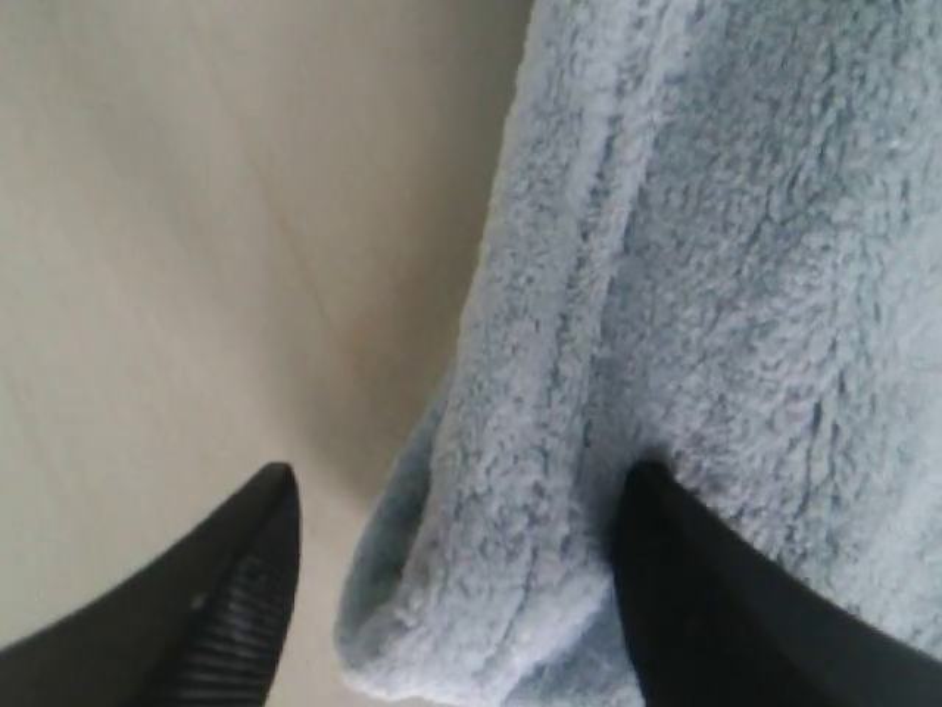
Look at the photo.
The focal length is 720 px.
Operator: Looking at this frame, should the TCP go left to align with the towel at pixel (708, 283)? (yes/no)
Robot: No.
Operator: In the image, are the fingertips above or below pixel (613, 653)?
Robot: Above.
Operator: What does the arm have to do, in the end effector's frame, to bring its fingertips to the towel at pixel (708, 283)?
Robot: 3.8 cm to the right, then 3.8 cm up, then 0.6 cm forward.
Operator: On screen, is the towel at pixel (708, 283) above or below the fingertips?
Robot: Above.
